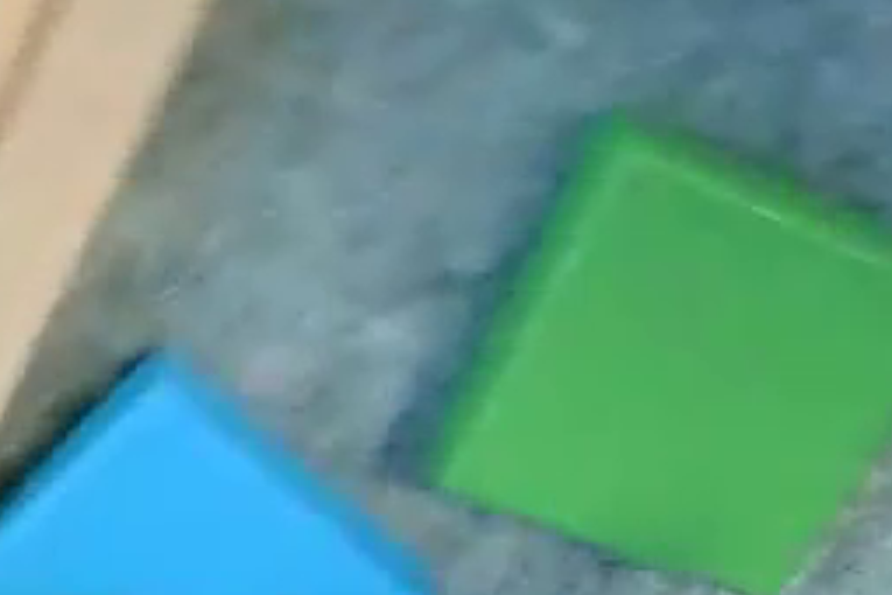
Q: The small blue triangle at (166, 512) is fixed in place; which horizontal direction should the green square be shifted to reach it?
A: Left
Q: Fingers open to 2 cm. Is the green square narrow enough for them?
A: Nope
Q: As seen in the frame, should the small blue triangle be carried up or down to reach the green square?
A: Up
